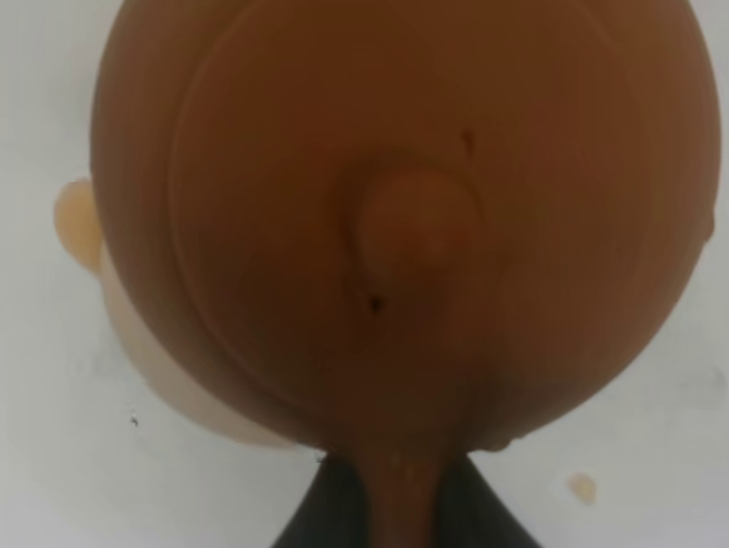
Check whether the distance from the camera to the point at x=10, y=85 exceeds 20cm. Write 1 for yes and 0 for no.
1
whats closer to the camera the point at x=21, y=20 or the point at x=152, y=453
The point at x=21, y=20 is in front.
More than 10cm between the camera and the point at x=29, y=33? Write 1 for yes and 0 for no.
1
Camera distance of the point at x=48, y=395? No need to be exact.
Approximately 30cm.
